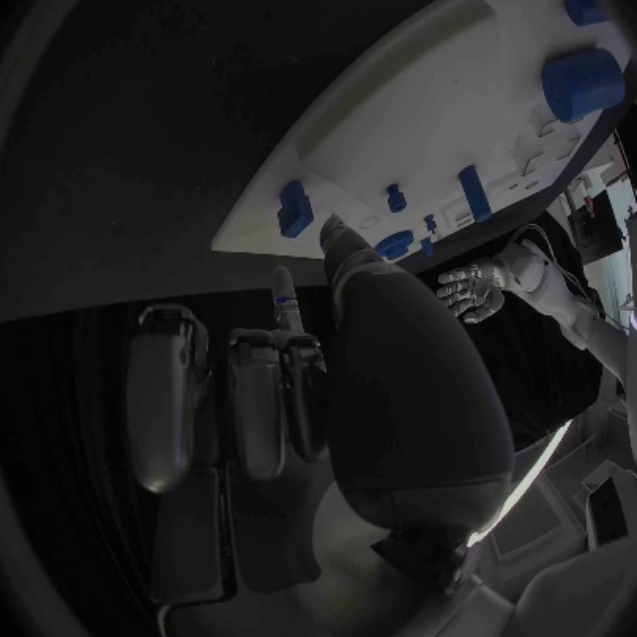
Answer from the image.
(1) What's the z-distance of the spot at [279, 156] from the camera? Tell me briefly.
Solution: Looks like 4.1 inches.
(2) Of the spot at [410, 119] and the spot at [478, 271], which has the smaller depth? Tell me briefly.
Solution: The spot at [410, 119] is closer.
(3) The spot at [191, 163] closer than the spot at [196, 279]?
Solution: yes
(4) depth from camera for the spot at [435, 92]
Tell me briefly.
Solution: Approximately 2.6 inches.
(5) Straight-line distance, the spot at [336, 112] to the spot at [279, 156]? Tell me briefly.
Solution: My estimate is 1.5 inches.
